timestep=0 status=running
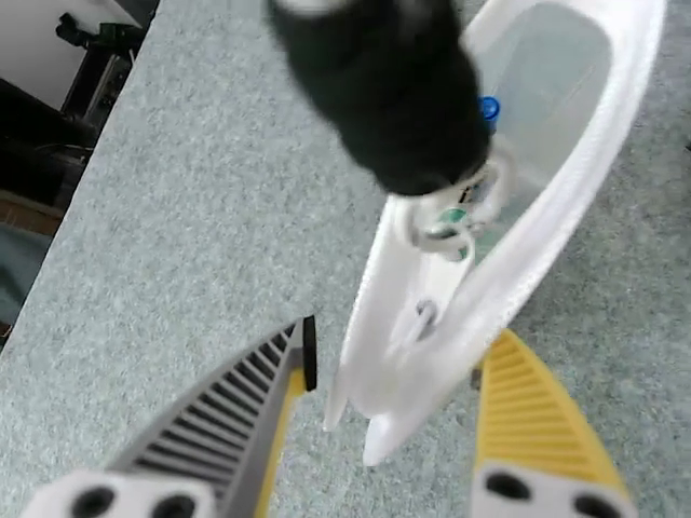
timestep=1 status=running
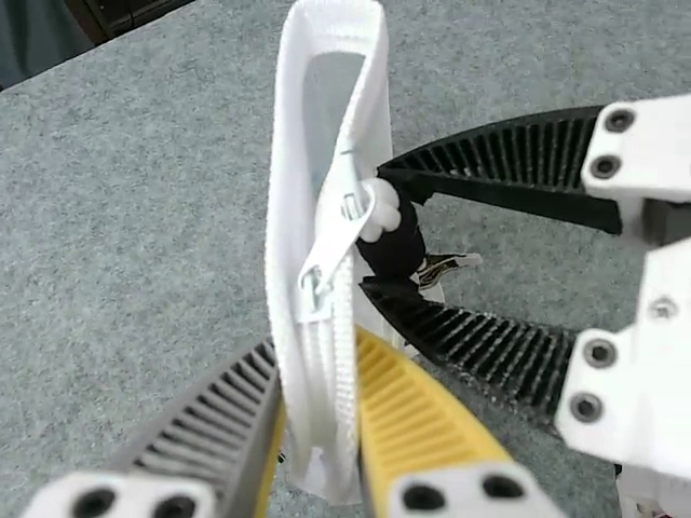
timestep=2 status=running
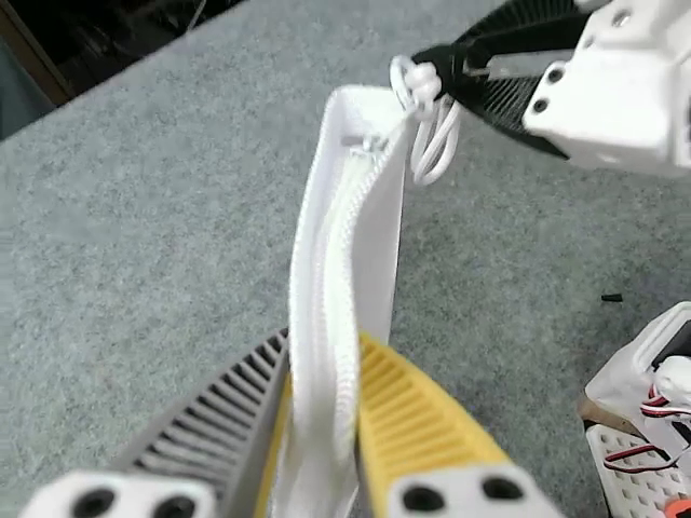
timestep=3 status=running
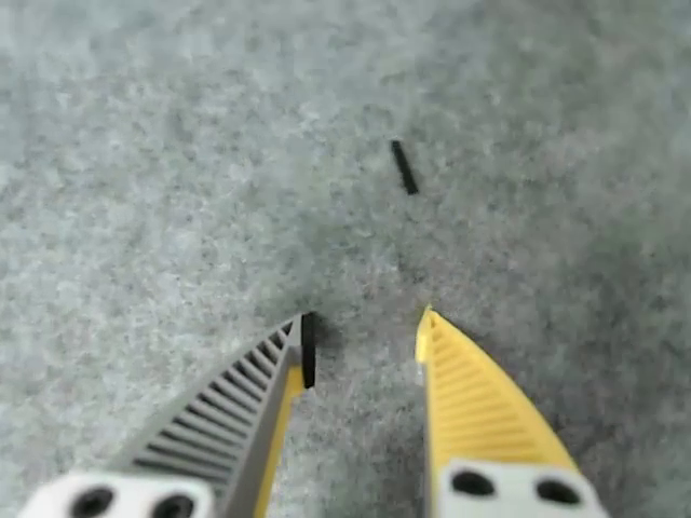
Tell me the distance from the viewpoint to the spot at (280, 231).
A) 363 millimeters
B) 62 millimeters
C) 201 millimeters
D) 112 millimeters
D

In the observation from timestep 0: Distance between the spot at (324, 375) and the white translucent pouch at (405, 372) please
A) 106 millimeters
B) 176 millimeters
B

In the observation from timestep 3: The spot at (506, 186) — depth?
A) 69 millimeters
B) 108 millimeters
B

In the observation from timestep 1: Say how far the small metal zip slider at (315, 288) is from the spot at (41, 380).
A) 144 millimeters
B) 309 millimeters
B

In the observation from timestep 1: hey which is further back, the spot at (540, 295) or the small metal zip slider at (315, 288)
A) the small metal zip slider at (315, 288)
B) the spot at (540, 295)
B

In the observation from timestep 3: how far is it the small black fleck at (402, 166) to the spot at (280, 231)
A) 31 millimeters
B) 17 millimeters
A

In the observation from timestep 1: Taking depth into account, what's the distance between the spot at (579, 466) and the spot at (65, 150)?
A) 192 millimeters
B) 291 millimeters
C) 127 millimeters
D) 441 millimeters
D

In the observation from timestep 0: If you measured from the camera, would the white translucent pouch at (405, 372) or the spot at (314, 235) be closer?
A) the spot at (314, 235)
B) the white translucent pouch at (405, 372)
B

